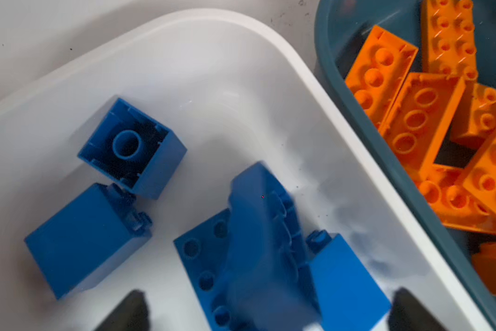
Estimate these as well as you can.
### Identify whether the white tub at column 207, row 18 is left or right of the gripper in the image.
left

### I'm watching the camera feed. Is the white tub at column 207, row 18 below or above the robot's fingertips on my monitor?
above

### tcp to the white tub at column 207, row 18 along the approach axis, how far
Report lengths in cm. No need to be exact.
9

